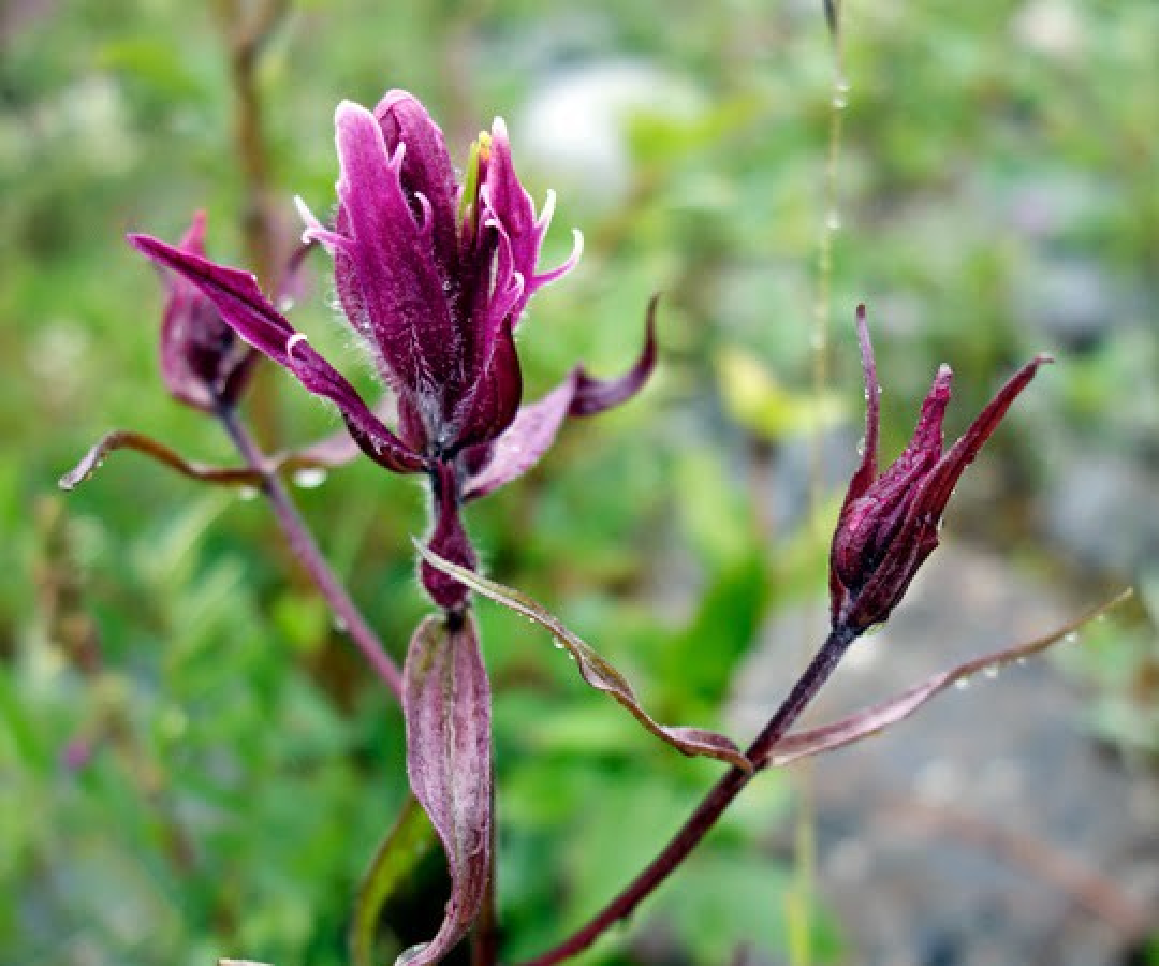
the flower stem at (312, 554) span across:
0.1in.
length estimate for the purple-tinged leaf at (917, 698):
1.4in.
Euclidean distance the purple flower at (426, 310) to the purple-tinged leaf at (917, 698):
2.1in.
